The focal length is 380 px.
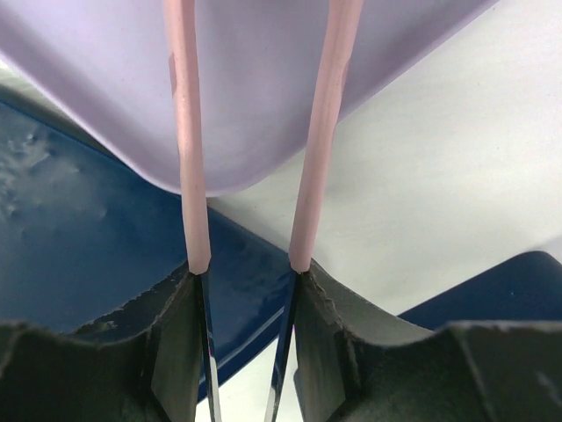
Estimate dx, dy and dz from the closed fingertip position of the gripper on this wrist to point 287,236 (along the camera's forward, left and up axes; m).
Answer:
(0.039, -0.016, 0.005)

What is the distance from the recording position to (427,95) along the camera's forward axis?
160 mm

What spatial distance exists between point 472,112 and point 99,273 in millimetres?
184

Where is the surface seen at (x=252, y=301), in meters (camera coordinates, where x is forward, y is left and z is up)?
(0.206, 0.016, -0.049)

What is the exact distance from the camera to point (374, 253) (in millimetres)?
208

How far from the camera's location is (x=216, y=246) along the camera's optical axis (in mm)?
180

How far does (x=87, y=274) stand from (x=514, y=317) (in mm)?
221

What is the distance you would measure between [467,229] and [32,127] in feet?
0.69

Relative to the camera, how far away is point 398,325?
76 millimetres

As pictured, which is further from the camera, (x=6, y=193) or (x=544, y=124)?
(x=544, y=124)

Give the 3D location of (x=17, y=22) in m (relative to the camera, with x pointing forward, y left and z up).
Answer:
(0.112, 0.082, 0.059)

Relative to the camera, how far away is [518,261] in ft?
0.76

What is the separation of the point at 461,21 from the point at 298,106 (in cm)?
6.2

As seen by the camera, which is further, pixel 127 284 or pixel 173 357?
pixel 127 284

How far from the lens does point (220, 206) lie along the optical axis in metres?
0.17

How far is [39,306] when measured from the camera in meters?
0.18

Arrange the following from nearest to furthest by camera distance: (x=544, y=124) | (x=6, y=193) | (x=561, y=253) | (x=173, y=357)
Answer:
(x=173, y=357) → (x=6, y=193) → (x=544, y=124) → (x=561, y=253)

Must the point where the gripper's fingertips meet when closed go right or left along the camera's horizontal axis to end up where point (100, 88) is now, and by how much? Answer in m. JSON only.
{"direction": "left", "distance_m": 0.050}

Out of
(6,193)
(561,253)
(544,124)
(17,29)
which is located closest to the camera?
(17,29)

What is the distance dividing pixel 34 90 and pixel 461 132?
0.17 metres

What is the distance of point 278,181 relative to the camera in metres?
0.17

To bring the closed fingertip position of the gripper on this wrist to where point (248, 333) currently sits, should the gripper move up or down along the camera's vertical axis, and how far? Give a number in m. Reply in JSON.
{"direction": "down", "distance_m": 0.054}

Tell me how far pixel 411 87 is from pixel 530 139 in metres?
0.07

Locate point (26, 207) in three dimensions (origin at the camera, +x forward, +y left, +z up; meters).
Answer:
(0.147, 0.104, 0.002)

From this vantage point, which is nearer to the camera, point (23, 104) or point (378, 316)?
point (378, 316)

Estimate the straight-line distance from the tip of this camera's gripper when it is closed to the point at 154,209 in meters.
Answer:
0.05

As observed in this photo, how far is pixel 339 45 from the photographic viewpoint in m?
0.10
